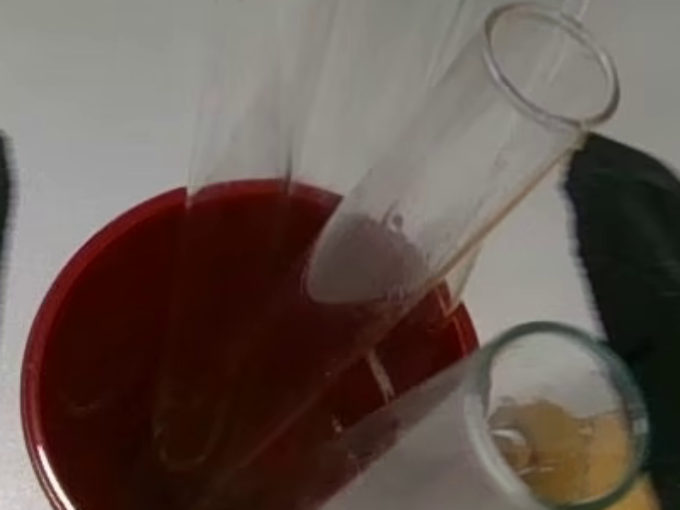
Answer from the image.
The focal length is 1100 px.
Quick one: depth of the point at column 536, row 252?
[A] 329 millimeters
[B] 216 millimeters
A
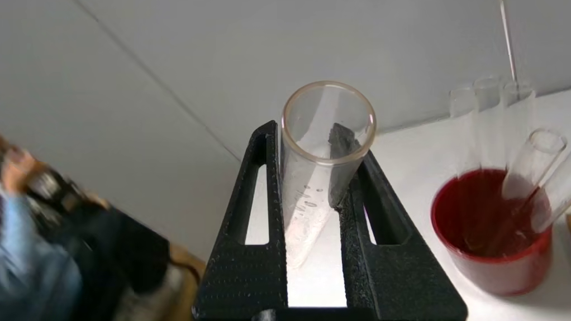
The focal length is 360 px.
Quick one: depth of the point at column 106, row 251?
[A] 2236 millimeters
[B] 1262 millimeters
B
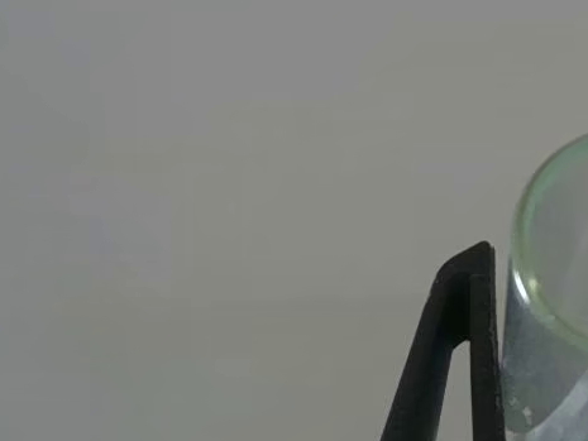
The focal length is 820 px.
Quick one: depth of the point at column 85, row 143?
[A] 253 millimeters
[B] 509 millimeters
B
